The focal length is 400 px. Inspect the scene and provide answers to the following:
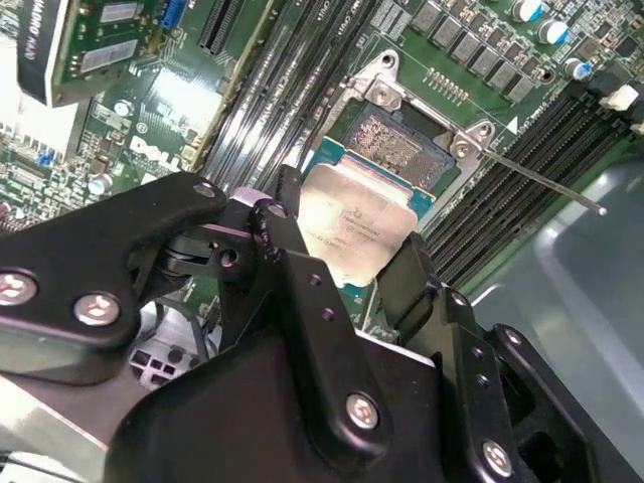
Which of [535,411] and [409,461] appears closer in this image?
[409,461]

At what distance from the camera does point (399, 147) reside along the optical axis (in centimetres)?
19.0

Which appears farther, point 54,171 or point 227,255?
point 54,171

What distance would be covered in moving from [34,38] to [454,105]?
0.158 metres

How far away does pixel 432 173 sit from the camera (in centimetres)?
19.6

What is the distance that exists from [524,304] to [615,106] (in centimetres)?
9.8

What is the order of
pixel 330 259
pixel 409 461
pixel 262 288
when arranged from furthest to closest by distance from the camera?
pixel 330 259 > pixel 262 288 > pixel 409 461

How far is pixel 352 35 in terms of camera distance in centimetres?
16.7

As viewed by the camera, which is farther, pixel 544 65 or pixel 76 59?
pixel 544 65

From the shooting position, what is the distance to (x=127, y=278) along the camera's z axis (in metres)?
0.068

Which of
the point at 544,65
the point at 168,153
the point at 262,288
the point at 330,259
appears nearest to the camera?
the point at 262,288

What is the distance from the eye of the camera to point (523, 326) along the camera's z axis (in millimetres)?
195

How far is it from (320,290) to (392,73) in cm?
12.7

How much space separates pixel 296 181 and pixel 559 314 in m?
0.138

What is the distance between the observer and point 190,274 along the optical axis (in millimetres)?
100

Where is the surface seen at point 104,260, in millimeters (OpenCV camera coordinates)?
(-38, 4, 69)

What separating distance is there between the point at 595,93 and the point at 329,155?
0.119 meters

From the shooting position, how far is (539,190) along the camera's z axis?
19.9 cm

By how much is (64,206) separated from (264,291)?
18.5cm

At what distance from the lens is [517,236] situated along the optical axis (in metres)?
0.216

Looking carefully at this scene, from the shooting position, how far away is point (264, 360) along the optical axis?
0.071 metres

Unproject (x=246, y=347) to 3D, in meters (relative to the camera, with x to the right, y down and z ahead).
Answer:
(-0.014, 0.020, 0.072)

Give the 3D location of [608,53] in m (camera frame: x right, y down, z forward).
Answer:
(0.122, -0.079, 0.167)
